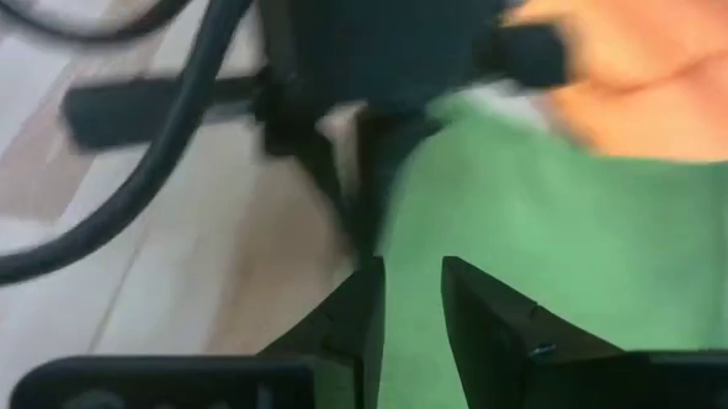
How far does the camera sit from the spot at pixel (564, 44), in inches? Roughly is fine. Digits only.
6

In this picture, how far from the camera is the spot at pixel (132, 323), in inches? Roughly is fine. Digits only.
7

Depth difference? the spot at pixel (274, 309) vs. the spot at pixel (412, 21). (in inches) Roughly is fine. Digits only.
4

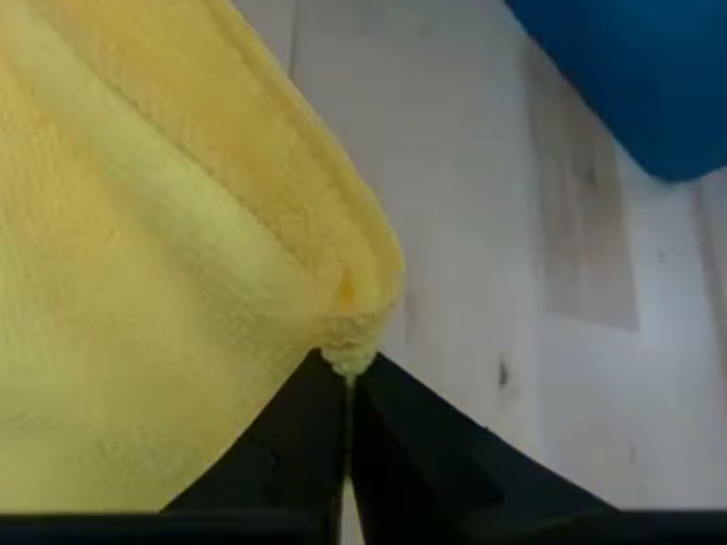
How far does the camera sit from the spot at pixel (107, 189), in inches? Roughly is fine. Digits only.
6

In this picture, how far from the camera is the spot at pixel (631, 118), in inches? Roughly is fine. Digits only.
11

Depth difference? the spot at pixel (631, 72) vs. the spot at pixel (124, 223). (in inches) Roughly is fine. Digits only.
4

